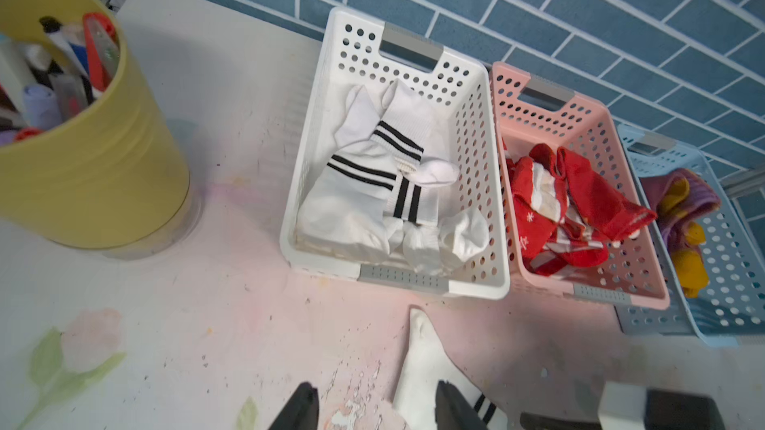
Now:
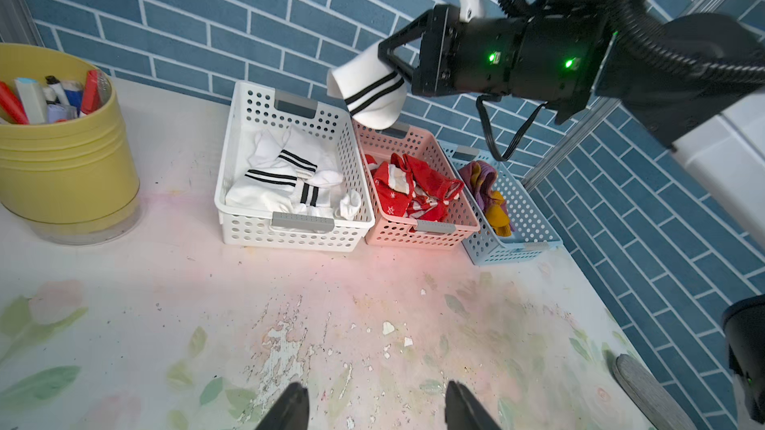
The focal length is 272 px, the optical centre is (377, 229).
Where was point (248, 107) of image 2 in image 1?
[343, 50]
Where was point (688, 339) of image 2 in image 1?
out of view
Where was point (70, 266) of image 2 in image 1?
[111, 288]
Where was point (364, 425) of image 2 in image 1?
out of view
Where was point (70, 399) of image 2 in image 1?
out of view
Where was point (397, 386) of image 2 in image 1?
out of view
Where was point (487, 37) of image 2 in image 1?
moved
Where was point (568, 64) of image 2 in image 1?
out of view
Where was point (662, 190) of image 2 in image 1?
out of view
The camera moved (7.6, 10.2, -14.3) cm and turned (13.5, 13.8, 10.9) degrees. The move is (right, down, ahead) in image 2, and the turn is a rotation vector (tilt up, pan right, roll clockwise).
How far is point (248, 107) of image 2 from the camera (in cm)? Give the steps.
Same point in image 1: (343, 50)
Lens distortion: small, but non-square pixels can throw off triangulation
Depth ≈ 51.6 cm
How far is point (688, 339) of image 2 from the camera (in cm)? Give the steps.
Same point in image 1: out of view, so can't triangulate
Depth ≈ 60.0 cm
